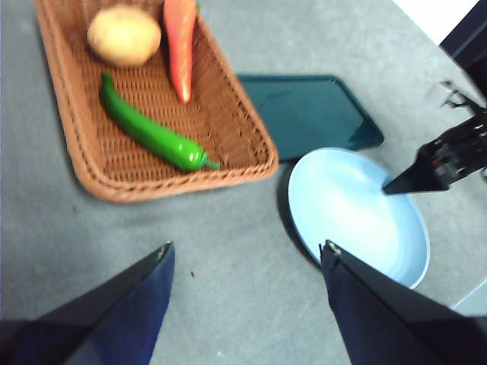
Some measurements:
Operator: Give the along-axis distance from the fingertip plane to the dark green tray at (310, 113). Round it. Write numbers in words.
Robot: seventeen inches
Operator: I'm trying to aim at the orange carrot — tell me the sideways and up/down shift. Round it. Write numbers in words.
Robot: left: three inches / up: five inches
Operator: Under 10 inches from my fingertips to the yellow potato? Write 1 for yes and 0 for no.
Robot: 0
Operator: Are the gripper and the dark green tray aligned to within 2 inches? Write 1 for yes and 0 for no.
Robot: 0
